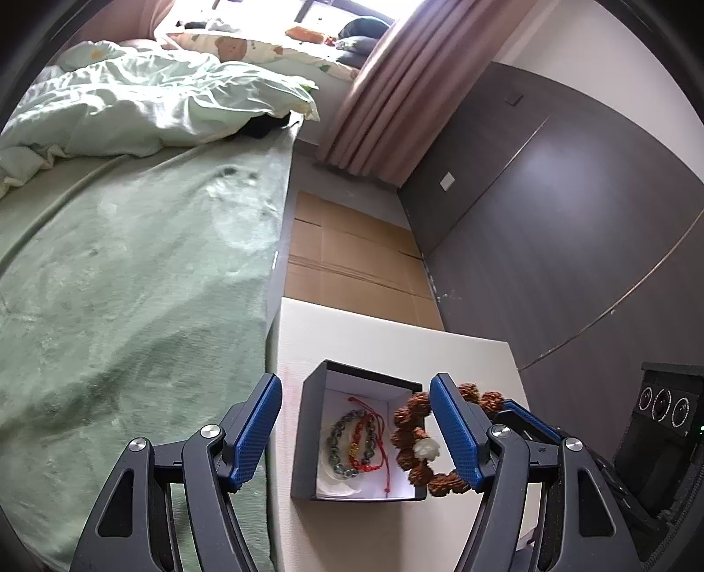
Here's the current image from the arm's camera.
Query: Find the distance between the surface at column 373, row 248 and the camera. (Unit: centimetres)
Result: About 123.1cm.
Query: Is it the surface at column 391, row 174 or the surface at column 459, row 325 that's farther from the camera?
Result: The surface at column 391, row 174.
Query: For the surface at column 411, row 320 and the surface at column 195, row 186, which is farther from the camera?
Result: The surface at column 411, row 320.
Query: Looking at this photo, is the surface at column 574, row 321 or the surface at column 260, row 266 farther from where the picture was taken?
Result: The surface at column 574, row 321.
